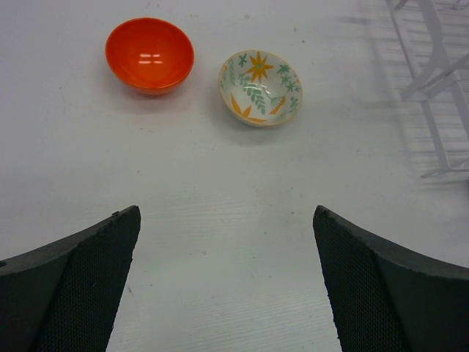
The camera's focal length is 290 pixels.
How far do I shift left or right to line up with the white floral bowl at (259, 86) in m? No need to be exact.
Right by 0.04 metres.
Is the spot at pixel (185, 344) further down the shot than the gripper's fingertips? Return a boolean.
True.
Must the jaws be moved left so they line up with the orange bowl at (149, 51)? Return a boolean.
True
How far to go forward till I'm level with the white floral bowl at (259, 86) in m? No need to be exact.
0.32 metres.
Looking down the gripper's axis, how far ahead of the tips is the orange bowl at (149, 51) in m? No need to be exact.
0.32 metres.
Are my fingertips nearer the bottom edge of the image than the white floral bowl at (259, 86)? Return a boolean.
True.
